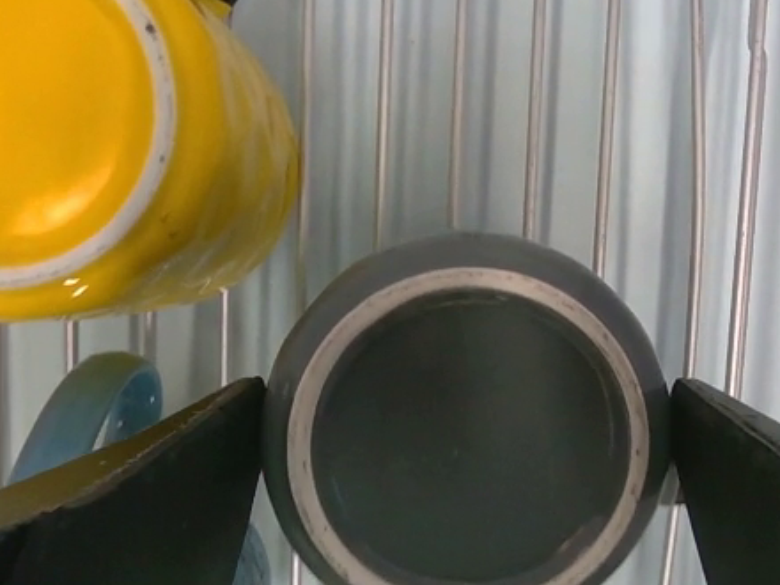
### From the gripper's fingertips, is the dish rack at column 470, row 50 farther than 11 inches away in a straight line? Answer yes or no.
No

### How does the dish rack at column 470, row 50 compare with the yellow cup at column 100, row 153 in distance from the camera? Answer farther or closer.
Farther

### Looking at the picture, is the yellow cup at column 100, row 153 to the right or to the left of the fingertips?
Left

### To reach the yellow cup at column 100, row 153 in this image, which way should the dish rack at column 470, row 50 go vertically?
Down

